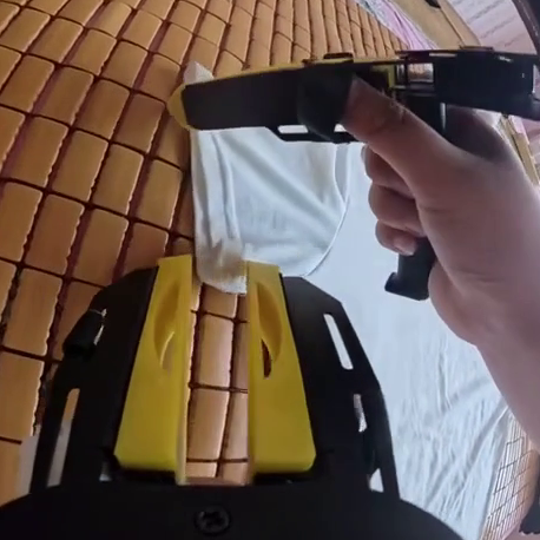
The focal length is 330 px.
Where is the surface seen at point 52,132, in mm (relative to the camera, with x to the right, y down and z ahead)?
(-107, -69, 133)

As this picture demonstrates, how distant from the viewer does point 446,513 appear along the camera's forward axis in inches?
10.90

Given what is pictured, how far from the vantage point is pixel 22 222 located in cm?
12.1

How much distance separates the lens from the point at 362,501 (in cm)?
5.1

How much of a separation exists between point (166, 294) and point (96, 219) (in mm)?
75

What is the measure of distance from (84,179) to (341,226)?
0.176 metres

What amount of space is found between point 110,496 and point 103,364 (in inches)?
1.35

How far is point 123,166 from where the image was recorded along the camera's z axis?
0.153m

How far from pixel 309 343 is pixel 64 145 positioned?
14.6cm

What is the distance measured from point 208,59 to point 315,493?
0.797 ft

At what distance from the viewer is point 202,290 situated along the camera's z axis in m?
0.172

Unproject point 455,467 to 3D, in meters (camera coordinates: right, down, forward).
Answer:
(0.205, 0.210, 0.293)

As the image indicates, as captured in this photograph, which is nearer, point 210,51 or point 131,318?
point 131,318

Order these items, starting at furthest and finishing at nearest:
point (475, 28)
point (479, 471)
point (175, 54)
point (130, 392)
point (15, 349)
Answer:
point (475, 28)
point (479, 471)
point (175, 54)
point (15, 349)
point (130, 392)

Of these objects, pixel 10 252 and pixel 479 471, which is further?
pixel 479 471

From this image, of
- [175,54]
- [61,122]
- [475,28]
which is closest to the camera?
[61,122]

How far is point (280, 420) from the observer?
0.069m

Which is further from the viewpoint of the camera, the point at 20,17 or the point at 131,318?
the point at 20,17

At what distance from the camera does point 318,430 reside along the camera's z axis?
68 millimetres

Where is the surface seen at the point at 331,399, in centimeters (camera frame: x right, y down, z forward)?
(1.5, 3.0, 7.5)

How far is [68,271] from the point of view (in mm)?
130

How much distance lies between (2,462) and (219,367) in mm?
113

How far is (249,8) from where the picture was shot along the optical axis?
24.5 centimetres
